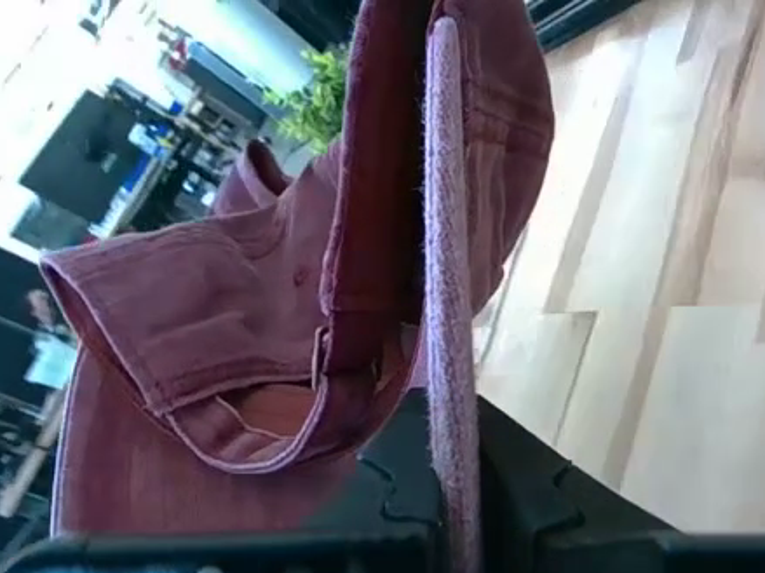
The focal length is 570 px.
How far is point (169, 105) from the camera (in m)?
3.870
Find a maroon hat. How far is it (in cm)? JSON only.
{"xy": [241, 312], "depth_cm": 18.8}
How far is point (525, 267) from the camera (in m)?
0.393
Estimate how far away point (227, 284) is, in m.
0.192
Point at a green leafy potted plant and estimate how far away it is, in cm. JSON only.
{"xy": [311, 122], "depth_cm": 53.2}
